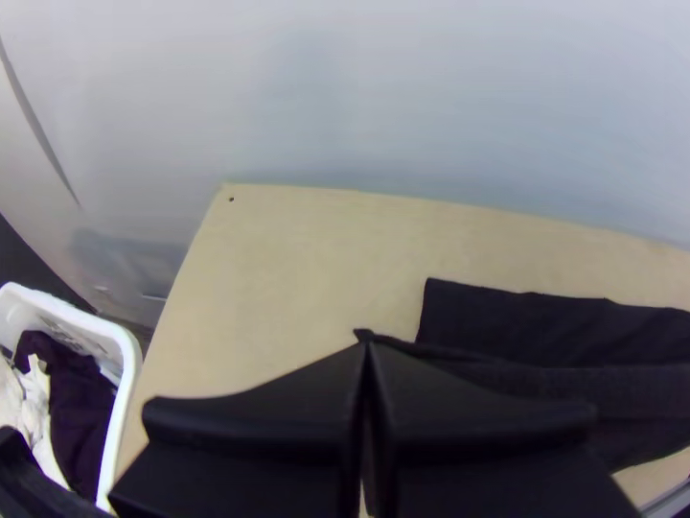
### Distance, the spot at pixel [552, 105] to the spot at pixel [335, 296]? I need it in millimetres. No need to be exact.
Around 290 millimeters, point to point.

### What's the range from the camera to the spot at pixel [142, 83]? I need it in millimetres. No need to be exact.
I'd estimate 289 millimeters.

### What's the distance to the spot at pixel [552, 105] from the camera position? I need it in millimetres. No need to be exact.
The camera is 260 millimeters from the spot at pixel [552, 105].

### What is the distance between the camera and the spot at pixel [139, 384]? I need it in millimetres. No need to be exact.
Roughly 248 millimeters from the viewpoint.

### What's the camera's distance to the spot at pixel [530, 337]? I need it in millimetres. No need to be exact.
Depth: 248 millimeters.

